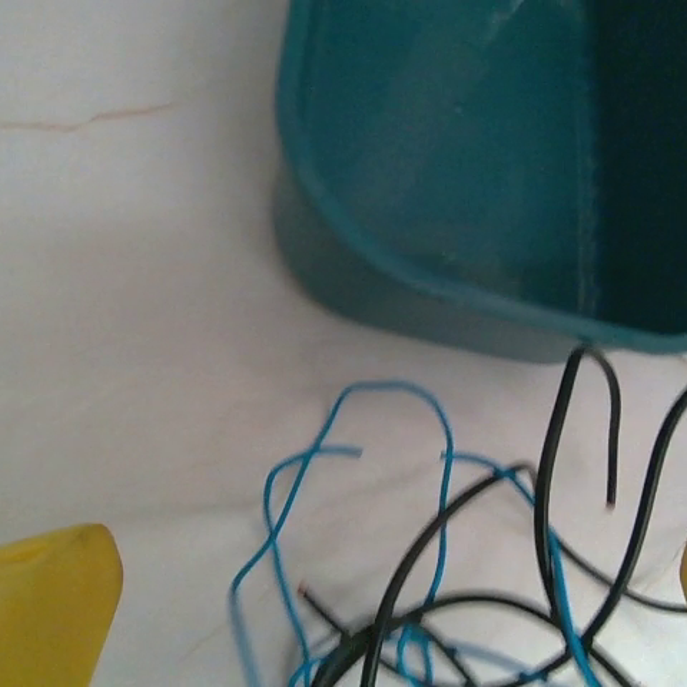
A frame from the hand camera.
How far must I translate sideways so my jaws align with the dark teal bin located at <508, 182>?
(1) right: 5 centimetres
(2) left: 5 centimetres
(1)
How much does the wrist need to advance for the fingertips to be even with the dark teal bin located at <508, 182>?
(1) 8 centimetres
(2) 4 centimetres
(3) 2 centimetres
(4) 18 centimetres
(4)
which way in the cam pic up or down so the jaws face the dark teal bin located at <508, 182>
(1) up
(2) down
(1)
